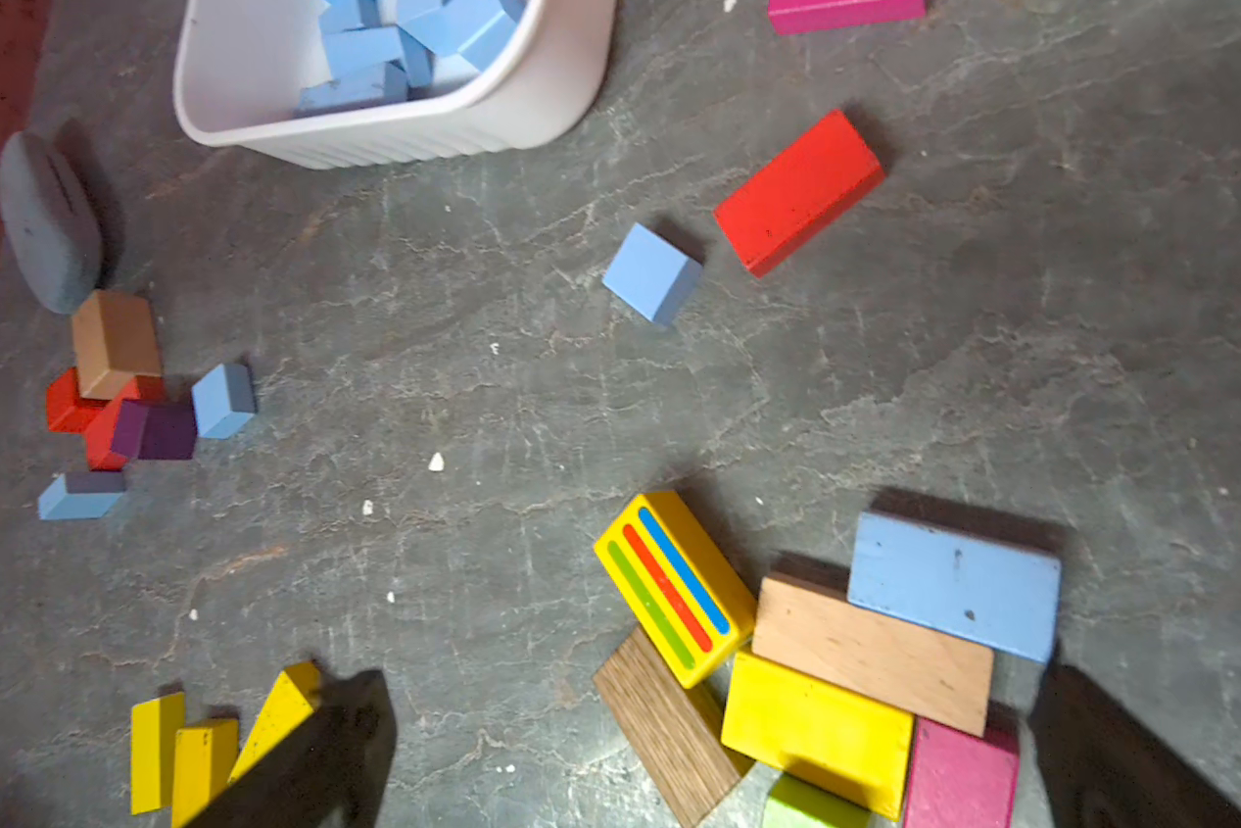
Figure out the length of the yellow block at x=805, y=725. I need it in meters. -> 0.059 m or so.
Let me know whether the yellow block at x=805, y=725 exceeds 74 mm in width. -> no
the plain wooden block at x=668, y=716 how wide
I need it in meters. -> Approximately 0.034 m.
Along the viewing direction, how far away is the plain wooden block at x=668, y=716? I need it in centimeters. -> Around 23.5 cm.
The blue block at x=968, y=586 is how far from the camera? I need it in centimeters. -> The depth is 20.3 cm.
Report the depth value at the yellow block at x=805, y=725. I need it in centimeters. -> Roughly 21.6 cm.
